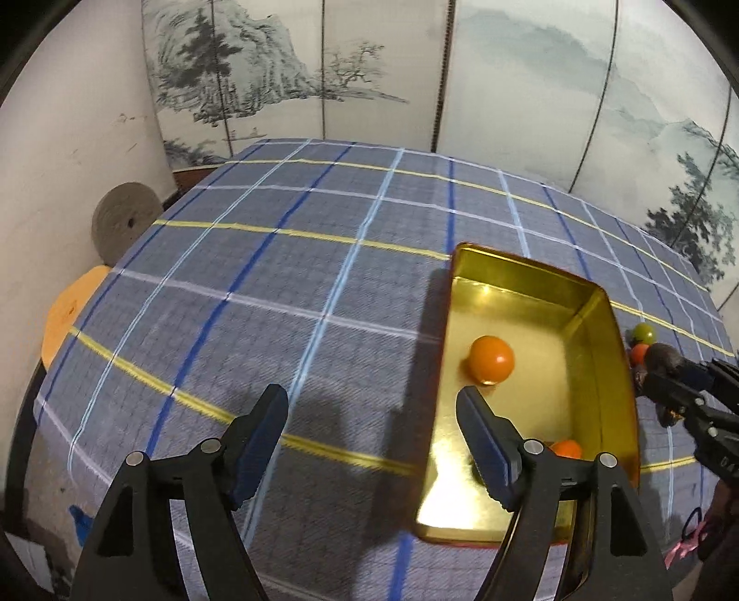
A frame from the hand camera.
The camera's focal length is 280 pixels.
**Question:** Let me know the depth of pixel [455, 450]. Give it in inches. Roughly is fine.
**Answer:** 7 inches

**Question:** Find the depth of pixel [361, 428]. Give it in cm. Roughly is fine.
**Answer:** 19 centimetres

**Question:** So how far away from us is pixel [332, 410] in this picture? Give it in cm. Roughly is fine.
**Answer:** 20 centimetres

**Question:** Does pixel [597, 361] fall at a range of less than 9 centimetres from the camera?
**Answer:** no

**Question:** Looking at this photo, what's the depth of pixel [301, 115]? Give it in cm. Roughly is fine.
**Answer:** 93 centimetres

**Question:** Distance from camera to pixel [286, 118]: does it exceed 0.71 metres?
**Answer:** yes

